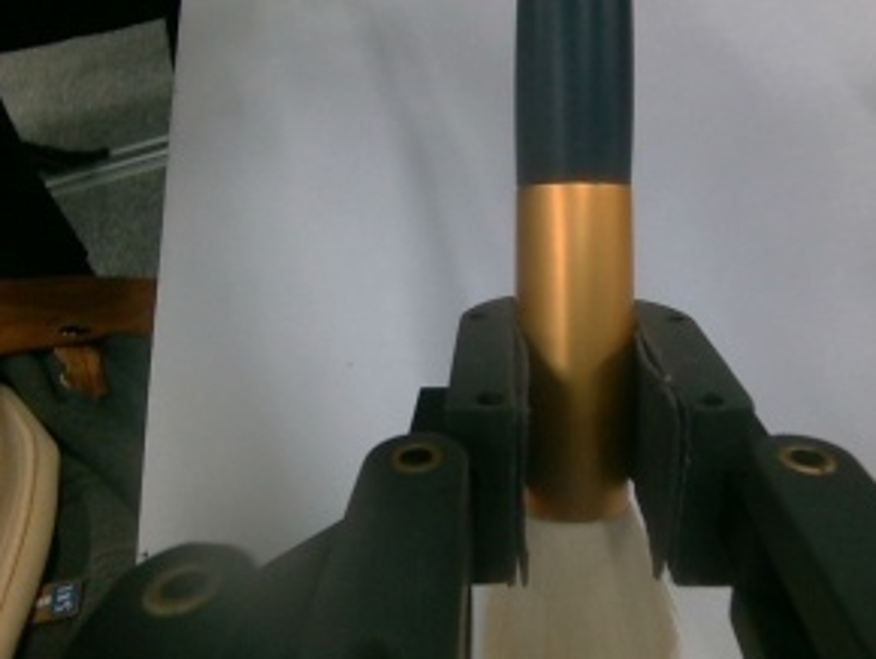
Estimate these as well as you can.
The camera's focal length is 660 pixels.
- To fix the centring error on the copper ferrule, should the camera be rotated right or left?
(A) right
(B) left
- A
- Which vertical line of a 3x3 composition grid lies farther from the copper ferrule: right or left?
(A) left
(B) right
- A
